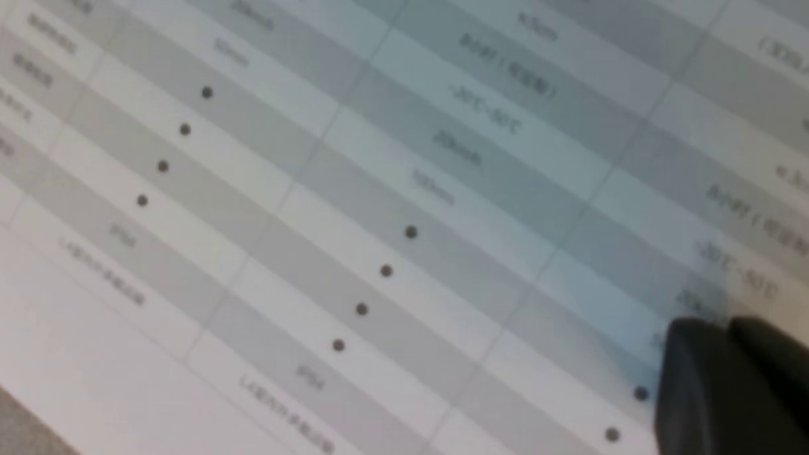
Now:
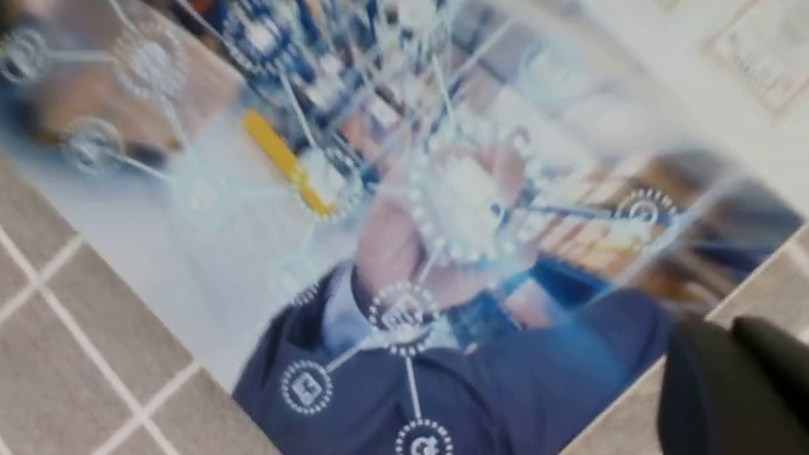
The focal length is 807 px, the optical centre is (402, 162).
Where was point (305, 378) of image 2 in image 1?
out of view
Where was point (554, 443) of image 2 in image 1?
out of view
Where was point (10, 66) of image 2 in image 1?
out of view
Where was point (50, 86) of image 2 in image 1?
out of view
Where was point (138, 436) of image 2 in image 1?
out of view
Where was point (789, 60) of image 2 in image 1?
out of view
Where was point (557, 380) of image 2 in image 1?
out of view
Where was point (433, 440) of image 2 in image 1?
out of view
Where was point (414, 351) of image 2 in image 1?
out of view
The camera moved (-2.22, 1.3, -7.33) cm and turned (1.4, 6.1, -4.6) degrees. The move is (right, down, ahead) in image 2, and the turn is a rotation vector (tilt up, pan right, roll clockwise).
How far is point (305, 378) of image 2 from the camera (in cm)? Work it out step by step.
Same point in image 1: out of view, so can't triangulate
Estimated depth ~ 21.7 cm
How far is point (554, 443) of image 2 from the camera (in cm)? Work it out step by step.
Same point in image 1: out of view, so can't triangulate
Estimated depth ~ 20.8 cm
